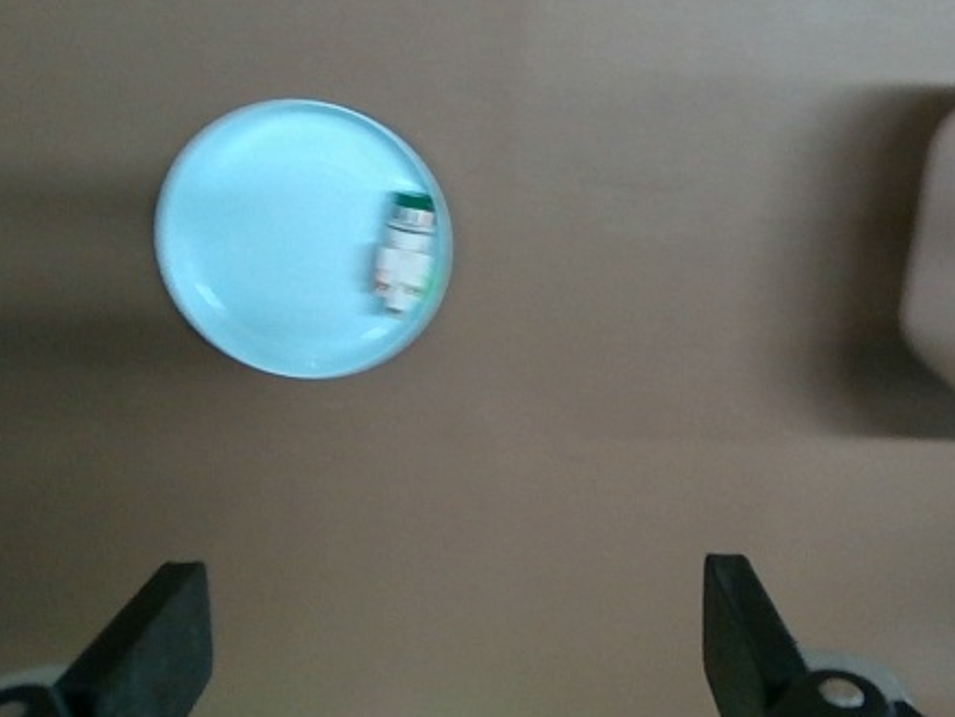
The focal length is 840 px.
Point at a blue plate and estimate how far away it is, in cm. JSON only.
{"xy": [273, 209], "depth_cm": 55.4}
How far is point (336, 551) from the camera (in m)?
0.619
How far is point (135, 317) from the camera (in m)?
0.567
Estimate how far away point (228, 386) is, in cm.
58.3
